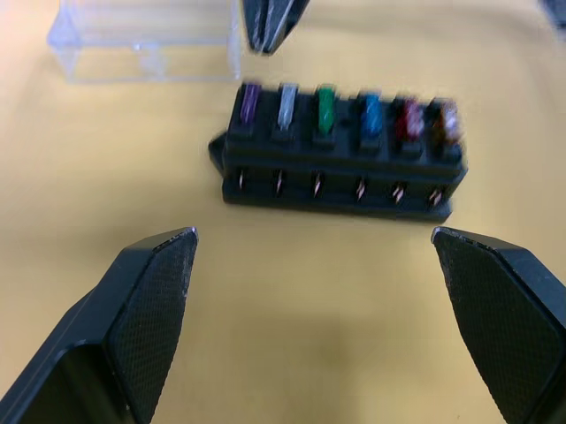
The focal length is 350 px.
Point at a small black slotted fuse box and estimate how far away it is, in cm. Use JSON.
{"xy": [364, 154], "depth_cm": 12.9}
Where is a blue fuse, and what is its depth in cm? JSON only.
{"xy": [372, 118], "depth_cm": 13.0}
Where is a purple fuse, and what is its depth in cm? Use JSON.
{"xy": [252, 90], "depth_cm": 13.6}
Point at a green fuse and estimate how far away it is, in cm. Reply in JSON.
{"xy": [325, 92], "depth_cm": 13.6}
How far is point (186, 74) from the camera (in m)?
0.190
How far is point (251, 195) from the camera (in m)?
0.139
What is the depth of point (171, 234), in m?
0.089
